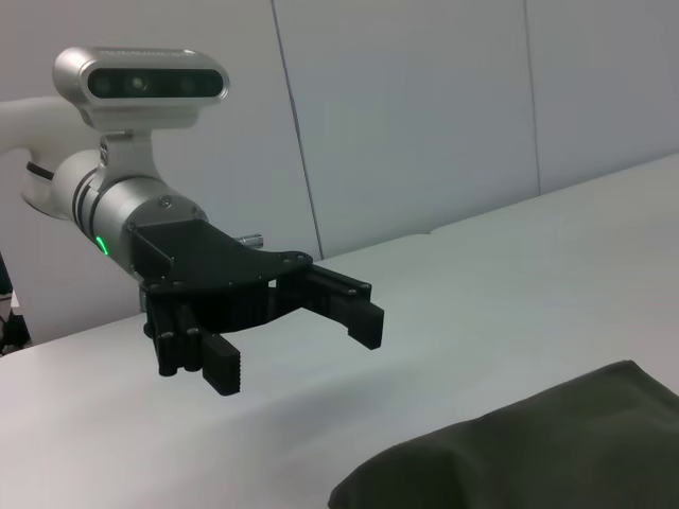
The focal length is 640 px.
Between point (634, 402) and point (205, 35), the one that comes first in depth is point (634, 402).
Point (292, 163) lies at roughly 0.91 metres from the camera.
The z-distance from the camera to point (579, 155) is 1.07 metres.
The camera's distance to point (156, 467) comes out to 0.49 metres.
From point (633, 128) to point (292, 163) it is 0.59 metres.
Along the camera's viewing axis, point (343, 137) is 0.93 metres out.
